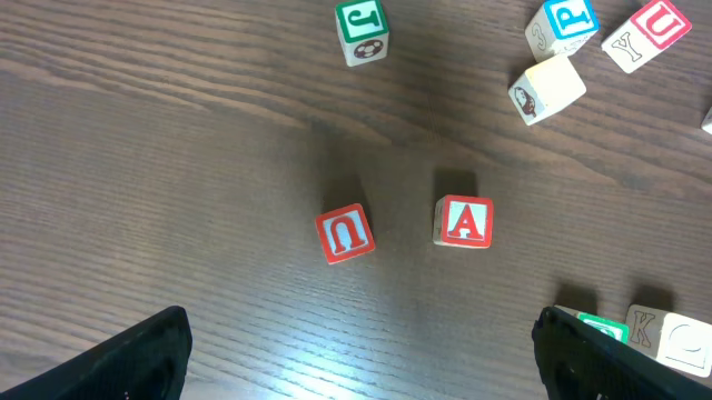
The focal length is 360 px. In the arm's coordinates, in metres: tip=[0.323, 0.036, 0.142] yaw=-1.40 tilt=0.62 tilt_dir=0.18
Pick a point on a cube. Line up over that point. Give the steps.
Cube: pixel (547, 88)
Going straight down, the gripper lands at: (357, 288)
Error right in the picture ≈ 0.120 m
Error up in the picture ≈ 0.126 m
Picture right, in the arm's axes = (cos(yaw), sin(yaw)) = (cos(-1.40), sin(-1.40)) = (0.170, -0.985)
Picture up, in the arm's axes = (-sin(yaw), cos(yaw)) = (0.985, 0.170)
Move = error right × picture right + error up × picture up = 0.120 × (0.170, -0.985) + 0.126 × (0.985, 0.170) = (0.145, -0.097) m
New position = tip + move = (0.323, 0.036) + (0.145, -0.097) = (0.468, -0.061) m
Distance to move = √(0.145² + (-0.097)²) = 0.174 m
Lined up before moving (within 0.02 m)? 0.174 ≥ 0.02, so no
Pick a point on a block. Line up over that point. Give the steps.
Block: pixel (362, 26)
Going straight down, the gripper lands at: (357, 288)
Error right in the picture ≈ 0.002 m
Error up in the picture ≈ 0.170 m
Picture right, in the arm's axes = (cos(yaw), sin(yaw)) = (cos(-1.40), sin(-1.40)) = (0.170, -0.985)
Picture up, in the arm's axes = (-sin(yaw), cos(yaw)) = (0.985, 0.170)
Move = error right × picture right + error up × picture up = 0.002 × (0.170, -0.985) + 0.170 × (0.985, 0.170) = (0.168, 0.027) m
New position = tip + move = (0.323, 0.036) + (0.168, 0.027) = (0.491, 0.063) m
Distance to move = √(0.168² + 0.027²) = 0.170 m
Lined up before moving (within 0.02 m)? 0.170 ≥ 0.02, so no
